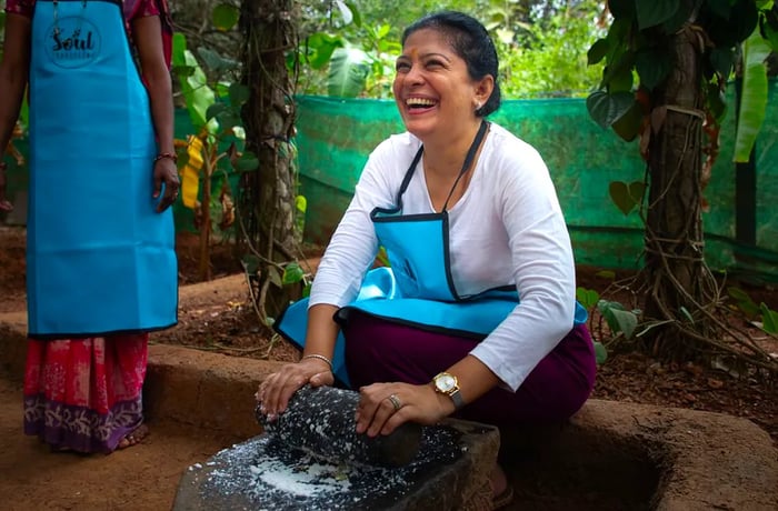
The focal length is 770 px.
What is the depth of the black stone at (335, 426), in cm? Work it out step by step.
Edges: (258, 407), (403, 466)
True size ≈ 31.1 cm
Size in the image = √((403 - 258)² + (466 - 407)²) = 157 px
Depth = focal length × true size / size in the image = 770 × 31.1 / 157 = 152.5 cm
